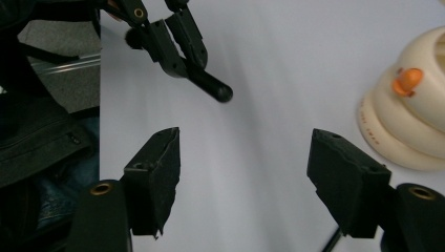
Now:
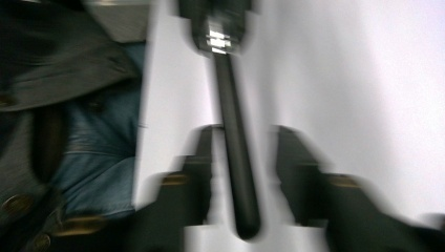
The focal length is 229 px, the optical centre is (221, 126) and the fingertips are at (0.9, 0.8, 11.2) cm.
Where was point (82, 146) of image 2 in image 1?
[53, 211]
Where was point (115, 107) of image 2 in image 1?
[77, 174]
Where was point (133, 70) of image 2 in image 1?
[88, 140]
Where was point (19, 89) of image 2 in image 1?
out of view
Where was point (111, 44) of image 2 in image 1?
[67, 120]
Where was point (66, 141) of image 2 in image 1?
[40, 209]
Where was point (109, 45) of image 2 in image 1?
[65, 122]
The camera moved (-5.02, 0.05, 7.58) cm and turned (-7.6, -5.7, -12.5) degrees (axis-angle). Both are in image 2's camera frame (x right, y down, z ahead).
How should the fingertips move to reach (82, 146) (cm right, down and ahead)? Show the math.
Match in image 1: (53, 211)
Lens distortion: small
With the camera's turn undone = (53, 211) rotated by (7.6, 5.7, 12.5) degrees = (80, 142)
Parallax in y = 142 − 146 = -4 px, too small to triangulate
Depth by eye ≈ 24.2 cm
Right of the camera ≈ -14.9 cm
Down from the camera ≈ 2.1 cm
From the fingertips = (right, down, depth) − fingertips = (-14.9, 2.1, 24.2) − (0.9, 0.8, 11.2) = (-15.8, 1.3, 13.0) cm
Between the fingers? no
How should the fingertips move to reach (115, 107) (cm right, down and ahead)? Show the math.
Match in image 1: (77, 174)
Lens distortion: small
With the camera's turn undone = (77, 174) rotated by (7.6, 5.7, 12.5) degrees = (105, 114)
Parallax in x = 105 − 115 = -10 px
Pixels from centre = 105 − 221 = -116 px
Depth = (focal length × move right − pixels from centre × move ahead) ÷ parallax = (229 × (-5.02) − (-116) × 7.58) ÷ (-10) = (-1149.58 − (-879.28)) ÷ (-10) = -270.3 ÷ (-10) = 27.0 cm
Right of the camera = (x − centre x) × depth ÷ focal length = (115 − 221) × 27.0 ÷ 229 = -12.5 cm
Down from the camera = (y − centre y) × depth ÷ focal length = (107 − 126) × 27.0 ÷ 229 = -2.2 cm
From the fingertips = (right, down, depth) − fingertips = (-12.5, -2.2, 27.0) − (0.9, 0.8, 11.2) = (-13.4, -3.0, 15.8) cm
Between the fingers? no
